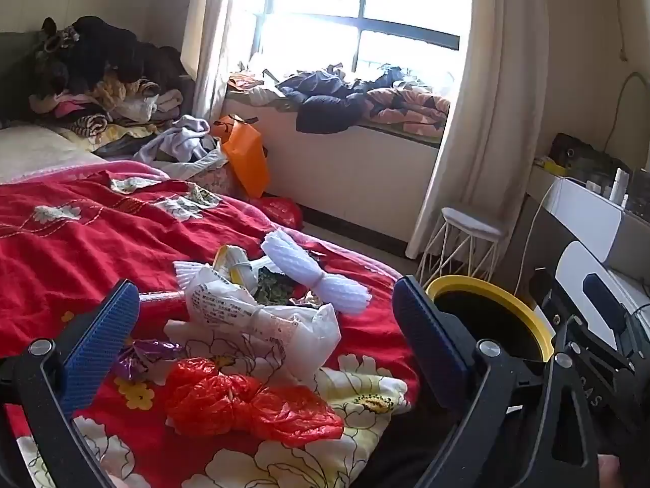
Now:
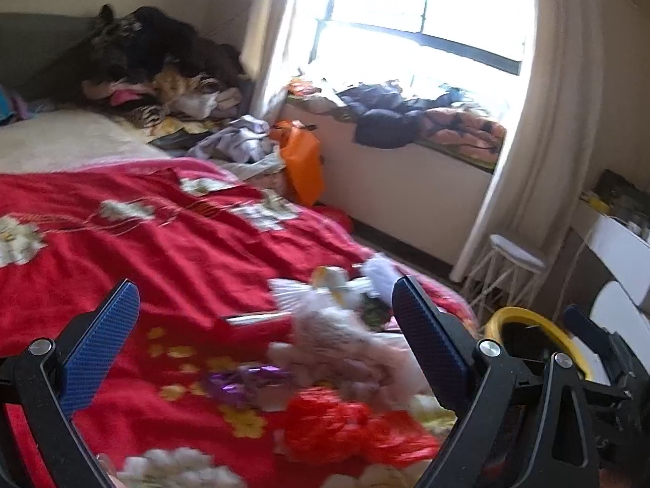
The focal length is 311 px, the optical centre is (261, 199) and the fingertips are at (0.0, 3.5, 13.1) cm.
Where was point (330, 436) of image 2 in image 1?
[202, 406]
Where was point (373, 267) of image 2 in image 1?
[267, 241]
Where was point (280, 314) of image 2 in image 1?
[177, 293]
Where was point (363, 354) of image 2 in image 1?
[252, 327]
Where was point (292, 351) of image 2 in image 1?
[188, 328]
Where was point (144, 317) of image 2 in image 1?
[57, 302]
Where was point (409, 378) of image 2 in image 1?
[300, 350]
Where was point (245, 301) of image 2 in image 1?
[152, 284]
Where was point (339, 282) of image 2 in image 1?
[238, 260]
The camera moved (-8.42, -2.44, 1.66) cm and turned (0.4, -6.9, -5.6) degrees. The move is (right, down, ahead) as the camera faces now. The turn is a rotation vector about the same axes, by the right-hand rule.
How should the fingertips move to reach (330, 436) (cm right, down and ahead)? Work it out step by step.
Match in image 1: (202, 406)
Lens distortion: too large to triangulate
Depth by eye ~ 17.3 cm
Right of the camera ~ 5.1 cm
Down from the camera ~ 17.2 cm
From the fingertips = (right, down, depth) - fingertips = (5.1, 17.2, 17.3) - (0.0, 3.5, 13.1) = (5.1, 13.7, 4.2) cm
Would the fingertips close on that exact spot? no
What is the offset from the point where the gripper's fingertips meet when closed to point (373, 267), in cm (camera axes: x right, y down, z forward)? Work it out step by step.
Match in image 1: (267, 241)
Lens distortion: too large to triangulate
Depth by eye ~ 34.4 cm
Right of the camera ~ 13.3 cm
Down from the camera ~ 8.1 cm
From the fingertips = (right, down, depth) - fingertips = (13.3, 8.1, 34.4) - (0.0, 3.5, 13.1) = (13.3, 4.6, 21.3) cm
Would the fingertips close on that exact spot? no
